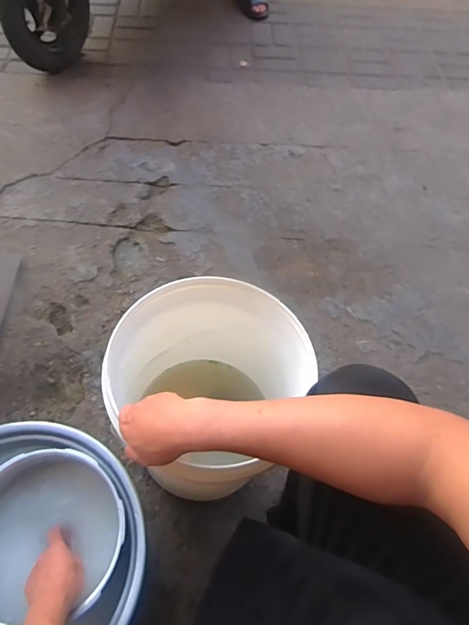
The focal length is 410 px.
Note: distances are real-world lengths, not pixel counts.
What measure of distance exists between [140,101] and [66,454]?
131.5cm

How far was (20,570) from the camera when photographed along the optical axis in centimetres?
63.6

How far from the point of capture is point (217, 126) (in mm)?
1483

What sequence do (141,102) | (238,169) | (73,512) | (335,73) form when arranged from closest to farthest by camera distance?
1. (73,512)
2. (238,169)
3. (141,102)
4. (335,73)

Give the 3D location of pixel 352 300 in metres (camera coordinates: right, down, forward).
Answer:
(0.315, -0.029, 1.153)

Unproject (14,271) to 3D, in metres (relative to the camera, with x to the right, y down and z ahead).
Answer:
(-0.580, -0.107, 1.052)

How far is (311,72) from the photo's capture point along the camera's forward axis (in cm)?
176.0

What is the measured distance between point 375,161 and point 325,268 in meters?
0.51

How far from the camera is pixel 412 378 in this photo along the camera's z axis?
104.1 cm

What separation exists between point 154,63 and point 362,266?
3.919ft

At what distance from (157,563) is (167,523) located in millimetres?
74

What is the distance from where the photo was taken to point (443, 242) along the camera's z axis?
1302 millimetres

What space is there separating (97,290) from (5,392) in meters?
0.34

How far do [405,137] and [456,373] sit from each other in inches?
36.51

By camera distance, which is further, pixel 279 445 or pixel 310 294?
pixel 310 294

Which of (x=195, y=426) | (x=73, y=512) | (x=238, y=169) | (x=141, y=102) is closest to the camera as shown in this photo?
(x=195, y=426)

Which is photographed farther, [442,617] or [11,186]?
[11,186]

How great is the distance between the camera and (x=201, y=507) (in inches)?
31.95

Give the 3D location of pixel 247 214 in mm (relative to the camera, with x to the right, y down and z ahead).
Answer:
(34, -293, 1267)

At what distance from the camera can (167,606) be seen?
691 millimetres

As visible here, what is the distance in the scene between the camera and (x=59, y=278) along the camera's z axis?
3.528 ft

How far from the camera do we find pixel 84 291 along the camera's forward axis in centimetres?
107.8

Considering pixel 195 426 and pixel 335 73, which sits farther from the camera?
pixel 335 73
